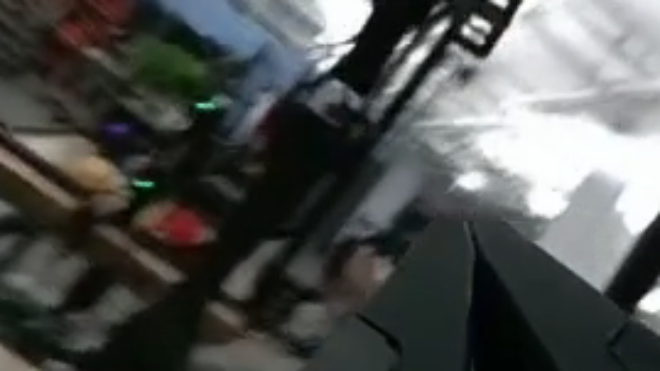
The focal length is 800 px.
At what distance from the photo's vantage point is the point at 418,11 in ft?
1.769

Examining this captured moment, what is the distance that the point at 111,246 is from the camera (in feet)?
5.978

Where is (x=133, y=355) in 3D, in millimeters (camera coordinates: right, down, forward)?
(-184, 160, 796)

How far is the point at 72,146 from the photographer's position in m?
2.226

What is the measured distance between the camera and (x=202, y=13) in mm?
4816

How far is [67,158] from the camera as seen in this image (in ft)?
6.711

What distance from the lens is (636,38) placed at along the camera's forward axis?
4.027m

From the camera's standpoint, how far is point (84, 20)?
482.3 centimetres

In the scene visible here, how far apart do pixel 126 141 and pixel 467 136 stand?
7.965 feet

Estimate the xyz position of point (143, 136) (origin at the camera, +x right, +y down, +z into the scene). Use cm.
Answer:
(-61.4, -16.9, 272.8)

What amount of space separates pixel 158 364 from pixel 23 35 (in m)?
4.483

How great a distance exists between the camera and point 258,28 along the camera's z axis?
482.5cm

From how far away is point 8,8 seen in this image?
4821 millimetres

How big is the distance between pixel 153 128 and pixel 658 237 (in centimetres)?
214.2

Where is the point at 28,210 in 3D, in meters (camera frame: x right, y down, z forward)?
(-0.647, 0.049, 1.802)

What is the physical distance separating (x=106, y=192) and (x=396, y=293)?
1.948 metres

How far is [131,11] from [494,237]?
16.329ft
